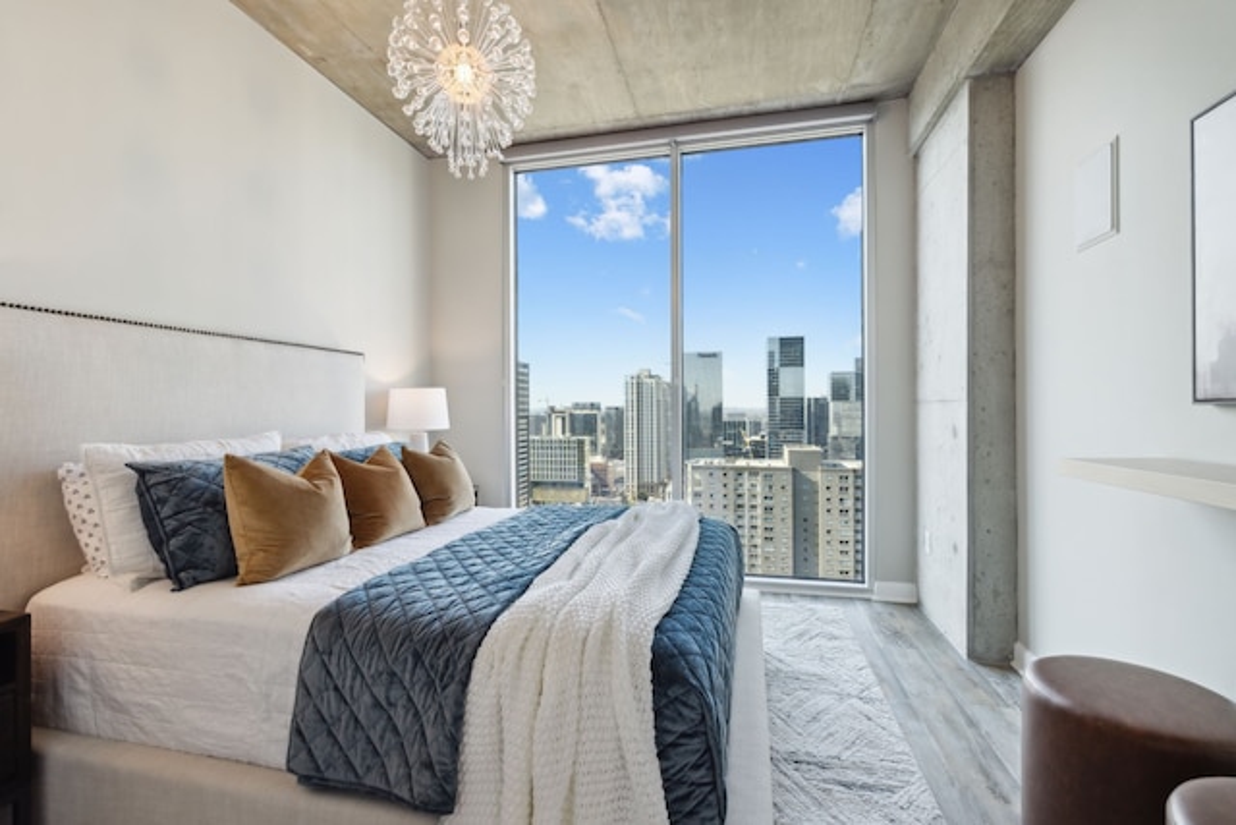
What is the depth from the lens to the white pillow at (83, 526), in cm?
173.1
